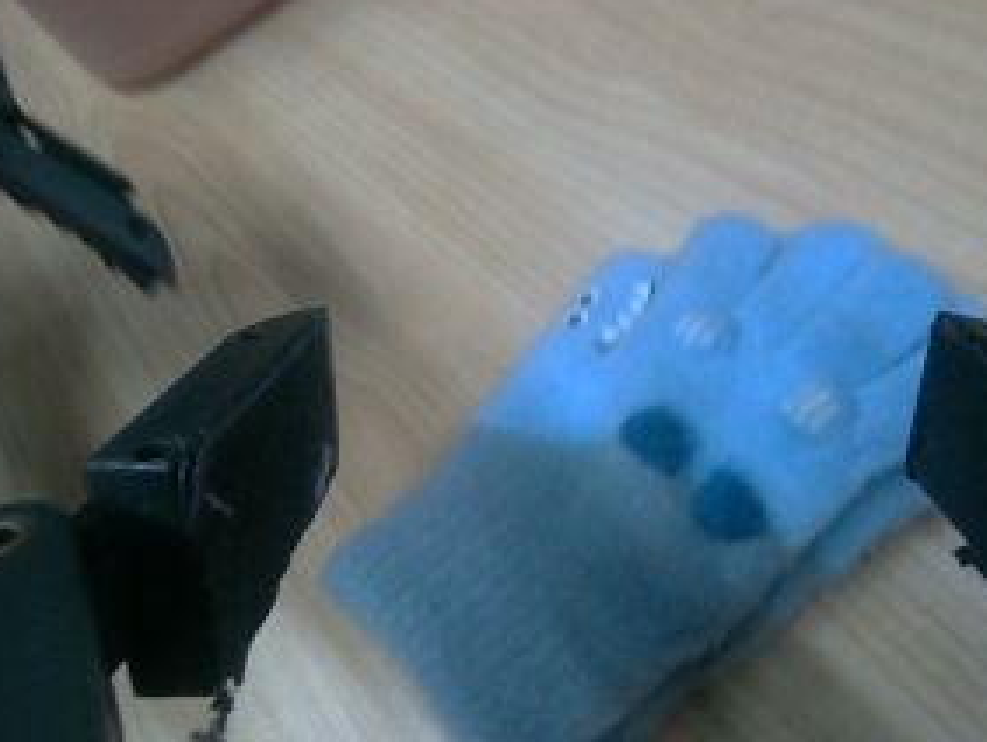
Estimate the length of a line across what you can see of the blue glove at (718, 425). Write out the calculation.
Real size ≈ 13.2 cm
Endpoints: (418, 682), (914, 259)
Apparent size = √((914 - 418)² + (682 - 259)²) = 652 px
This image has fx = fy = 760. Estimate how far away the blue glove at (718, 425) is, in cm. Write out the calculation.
Distance = focal length · real size / apparent size = 760 · 13.2 / 652 = 15.4 cm
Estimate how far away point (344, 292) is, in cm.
22.0
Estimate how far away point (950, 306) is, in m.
0.16
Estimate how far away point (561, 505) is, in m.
0.14
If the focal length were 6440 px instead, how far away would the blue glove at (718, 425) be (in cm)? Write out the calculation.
Distance = focal length · real size / apparent size = 6440 · 13.2 / 652 = 130.4 cm
